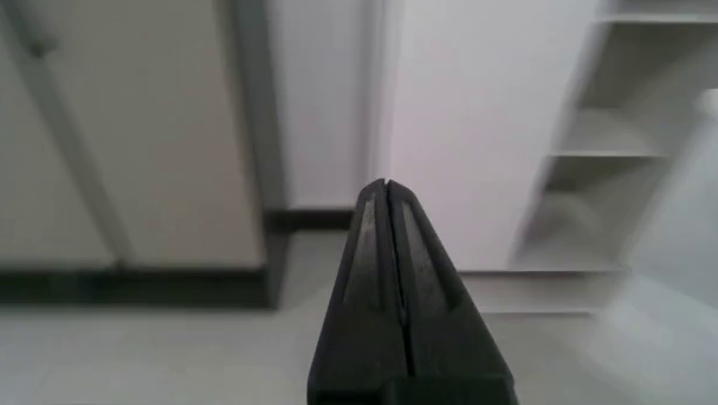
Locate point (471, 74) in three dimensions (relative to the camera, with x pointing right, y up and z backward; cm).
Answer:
(13.6, 15.5, -47.1)

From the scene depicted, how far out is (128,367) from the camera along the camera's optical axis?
646mm

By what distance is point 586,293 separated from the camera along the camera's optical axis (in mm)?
760

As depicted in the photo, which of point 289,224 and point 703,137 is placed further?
point 289,224

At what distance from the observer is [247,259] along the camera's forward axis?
653 millimetres

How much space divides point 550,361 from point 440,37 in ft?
1.941

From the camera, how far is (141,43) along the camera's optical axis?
0.442 metres

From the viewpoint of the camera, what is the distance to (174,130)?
0.509 metres

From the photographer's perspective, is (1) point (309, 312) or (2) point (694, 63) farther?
(1) point (309, 312)

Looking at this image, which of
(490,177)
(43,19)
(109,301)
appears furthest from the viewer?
(109,301)

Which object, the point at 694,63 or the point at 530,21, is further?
the point at 694,63

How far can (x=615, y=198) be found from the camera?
27.95 inches

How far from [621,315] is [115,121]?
942mm

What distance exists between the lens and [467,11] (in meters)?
0.428

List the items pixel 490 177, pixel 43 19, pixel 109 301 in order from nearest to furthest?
pixel 43 19
pixel 490 177
pixel 109 301

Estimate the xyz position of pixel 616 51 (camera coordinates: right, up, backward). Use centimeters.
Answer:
(46.5, 27.2, -70.2)

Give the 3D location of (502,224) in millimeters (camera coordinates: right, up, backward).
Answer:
(227, -35, -614)

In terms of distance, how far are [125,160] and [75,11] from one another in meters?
0.187

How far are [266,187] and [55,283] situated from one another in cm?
46.3

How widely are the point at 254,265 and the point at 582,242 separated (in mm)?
602

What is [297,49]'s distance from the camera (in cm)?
71.0

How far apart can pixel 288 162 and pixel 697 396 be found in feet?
2.825

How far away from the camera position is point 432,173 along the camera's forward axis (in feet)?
1.830
